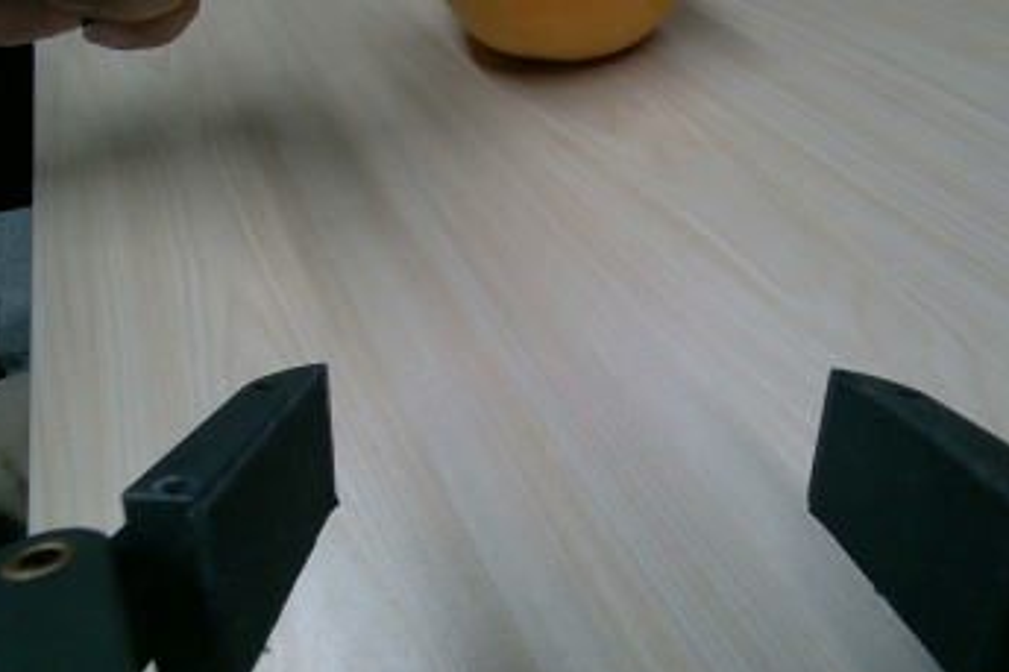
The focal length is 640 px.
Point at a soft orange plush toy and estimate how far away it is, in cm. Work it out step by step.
Pixel: (564, 30)
Edge pixels: (467, 30), (652, 30)
Apparent size = 652 - 467 = 185 px
Real size ~ 8.8 cm
Distance = focal length * real size / apparent size = 640 * 8.8 / 185 = 30.4 cm
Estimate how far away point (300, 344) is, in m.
0.209
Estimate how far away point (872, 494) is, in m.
0.087
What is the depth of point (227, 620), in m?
0.067
